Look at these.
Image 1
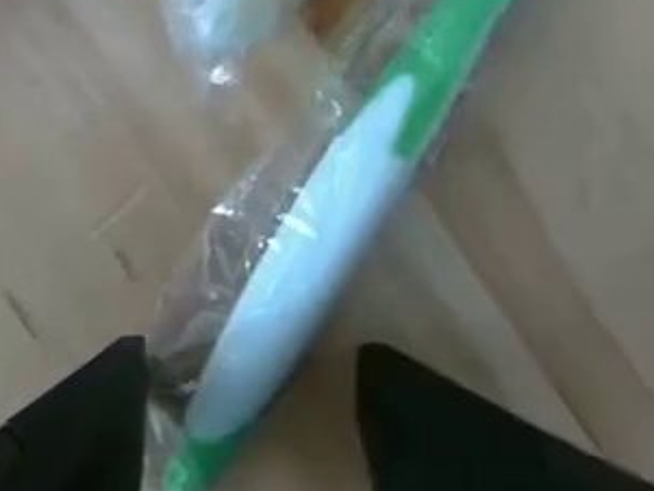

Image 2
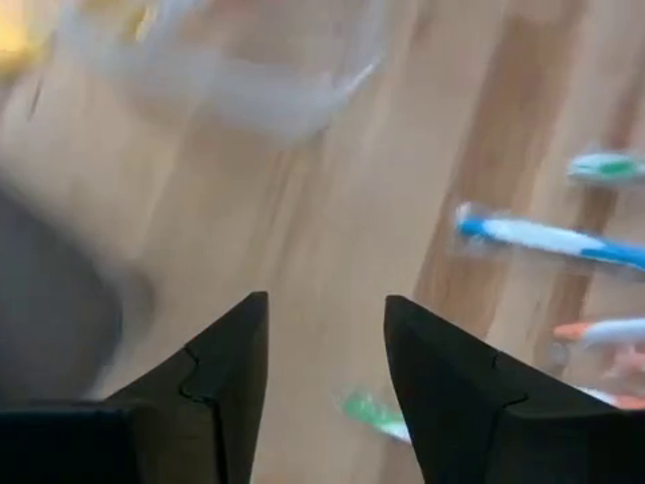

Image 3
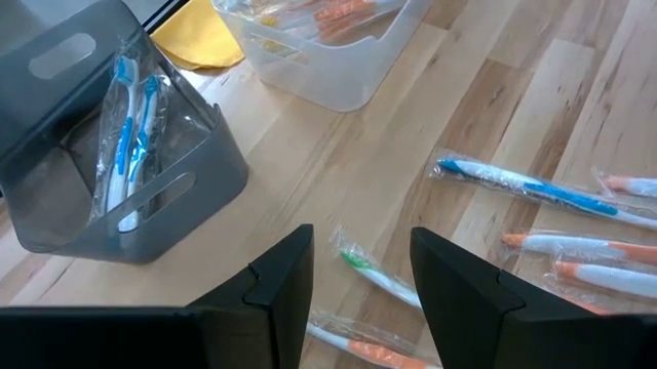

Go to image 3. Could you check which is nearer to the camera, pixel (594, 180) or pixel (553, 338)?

pixel (553, 338)

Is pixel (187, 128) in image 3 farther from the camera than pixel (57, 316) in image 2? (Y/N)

Y

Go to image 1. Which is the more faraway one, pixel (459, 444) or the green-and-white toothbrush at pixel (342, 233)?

green-and-white toothbrush at pixel (342, 233)

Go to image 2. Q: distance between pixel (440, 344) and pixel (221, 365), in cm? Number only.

3.9

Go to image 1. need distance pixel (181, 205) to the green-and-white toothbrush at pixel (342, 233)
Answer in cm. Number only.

2.5

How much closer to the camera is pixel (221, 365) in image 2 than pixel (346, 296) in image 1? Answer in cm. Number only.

4.1

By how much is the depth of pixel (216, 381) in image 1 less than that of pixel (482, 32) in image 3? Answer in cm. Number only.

21.4

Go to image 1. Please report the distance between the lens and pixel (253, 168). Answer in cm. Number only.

11.0

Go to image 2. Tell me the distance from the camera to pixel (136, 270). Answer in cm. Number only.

20.4

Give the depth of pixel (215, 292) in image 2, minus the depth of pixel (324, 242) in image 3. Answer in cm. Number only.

-3.9

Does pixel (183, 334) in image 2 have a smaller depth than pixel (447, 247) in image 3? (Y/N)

N

